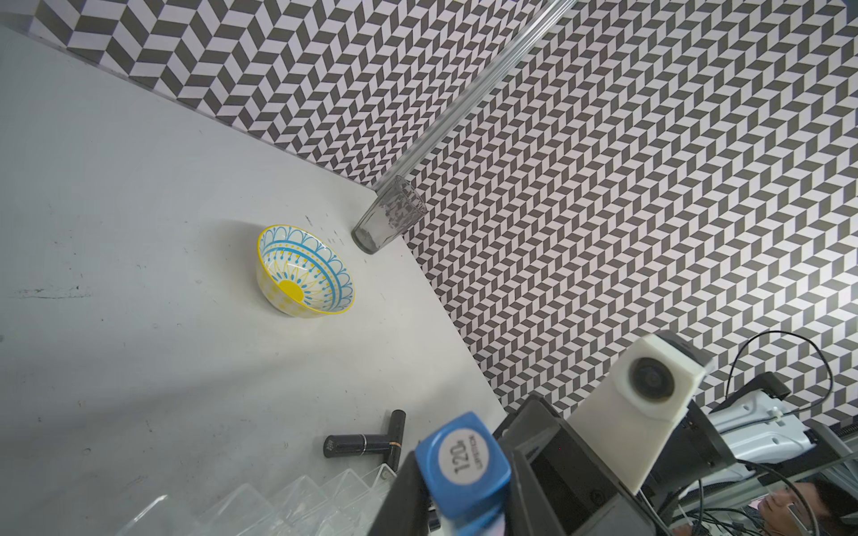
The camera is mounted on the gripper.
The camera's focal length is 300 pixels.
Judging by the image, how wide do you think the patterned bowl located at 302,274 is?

11.5 centimetres.

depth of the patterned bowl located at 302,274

39.7 centimetres.

